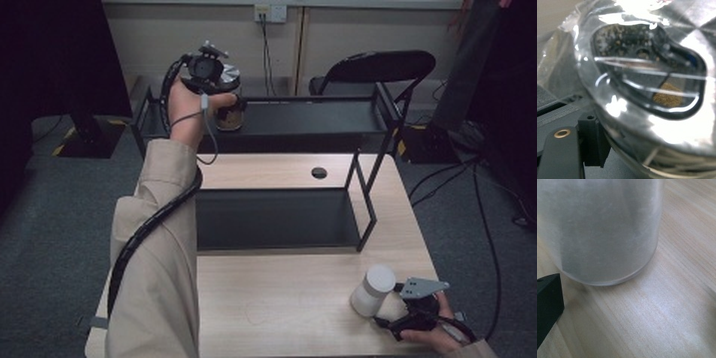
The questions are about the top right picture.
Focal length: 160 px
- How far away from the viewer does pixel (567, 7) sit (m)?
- approx. 1.58 meters
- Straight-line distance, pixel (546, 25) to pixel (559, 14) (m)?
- approx. 0.16 meters
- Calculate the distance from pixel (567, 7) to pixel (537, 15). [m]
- approx. 0.26 meters
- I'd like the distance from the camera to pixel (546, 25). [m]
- approx. 1.62 meters
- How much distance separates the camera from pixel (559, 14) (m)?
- approx. 1.59 meters
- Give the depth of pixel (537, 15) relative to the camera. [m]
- approx. 1.54 meters
